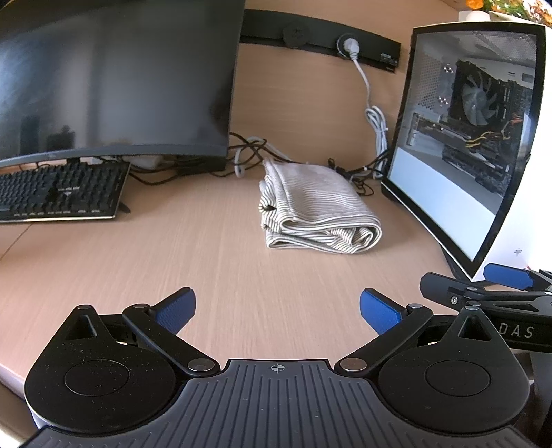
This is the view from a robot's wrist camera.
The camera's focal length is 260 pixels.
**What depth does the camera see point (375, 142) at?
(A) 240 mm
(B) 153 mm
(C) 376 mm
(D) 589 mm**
D

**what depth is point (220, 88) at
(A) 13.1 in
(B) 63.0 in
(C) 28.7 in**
A

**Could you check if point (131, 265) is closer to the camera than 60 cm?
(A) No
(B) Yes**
B

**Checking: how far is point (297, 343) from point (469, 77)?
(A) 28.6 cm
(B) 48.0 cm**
B

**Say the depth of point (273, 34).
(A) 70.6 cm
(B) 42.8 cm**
B

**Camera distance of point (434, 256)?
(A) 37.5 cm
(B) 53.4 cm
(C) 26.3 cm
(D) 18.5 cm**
A

